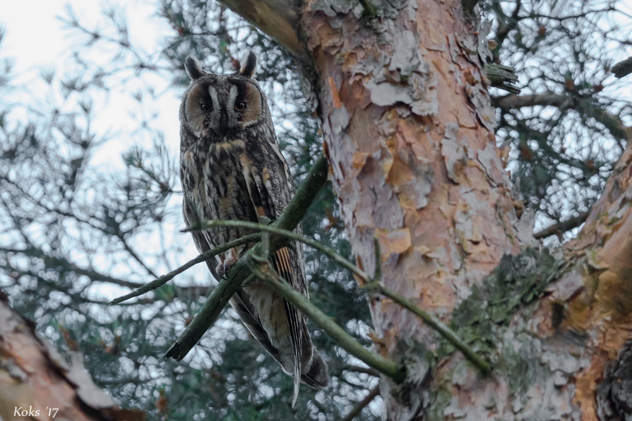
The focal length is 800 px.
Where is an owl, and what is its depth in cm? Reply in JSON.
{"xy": [245, 193], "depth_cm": 84.7}
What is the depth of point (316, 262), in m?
0.974
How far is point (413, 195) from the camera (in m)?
0.560
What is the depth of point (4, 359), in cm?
41.5
